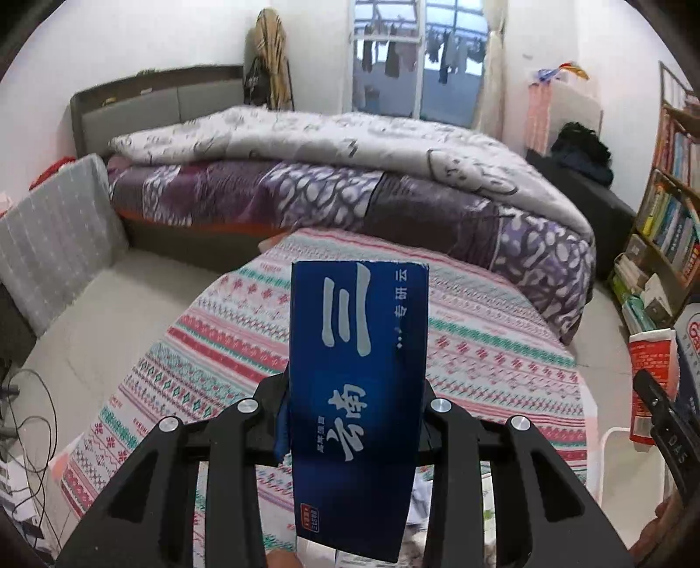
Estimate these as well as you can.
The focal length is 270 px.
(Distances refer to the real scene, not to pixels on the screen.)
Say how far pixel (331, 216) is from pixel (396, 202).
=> It's about 5.2 in.
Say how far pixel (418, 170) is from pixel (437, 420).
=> It's about 22.2 in.
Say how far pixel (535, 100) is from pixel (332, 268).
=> It's about 95.3 in.
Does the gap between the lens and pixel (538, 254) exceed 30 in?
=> no
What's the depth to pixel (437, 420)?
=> Somewhere near 2.9 in.
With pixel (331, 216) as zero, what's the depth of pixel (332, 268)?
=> I'd say -17.9 in.
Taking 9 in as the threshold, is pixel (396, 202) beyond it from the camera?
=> yes
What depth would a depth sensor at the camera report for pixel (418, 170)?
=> 20.9 in or so.
